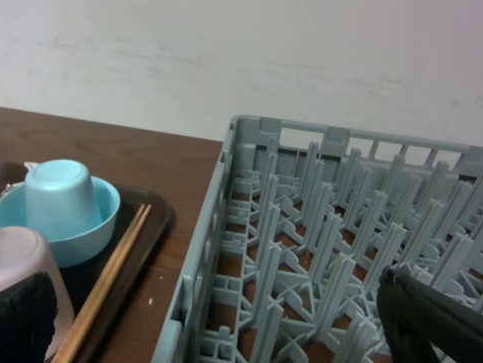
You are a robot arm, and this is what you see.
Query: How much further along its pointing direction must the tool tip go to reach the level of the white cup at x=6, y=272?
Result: Around 0.089 meters to go.
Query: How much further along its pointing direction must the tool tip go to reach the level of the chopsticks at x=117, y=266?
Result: Around 0.179 meters to go.
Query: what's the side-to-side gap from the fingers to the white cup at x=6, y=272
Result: Roughly 0.129 meters to the left.
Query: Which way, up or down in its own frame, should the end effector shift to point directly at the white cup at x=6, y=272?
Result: In gripper coordinates, the vertical direction toward the white cup at x=6, y=272 is down.
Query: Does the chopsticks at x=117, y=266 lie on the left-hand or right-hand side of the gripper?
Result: Looks like left.
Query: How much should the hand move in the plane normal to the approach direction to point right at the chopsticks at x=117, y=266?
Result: It's 0.090 meters to the left and 0.135 meters down.
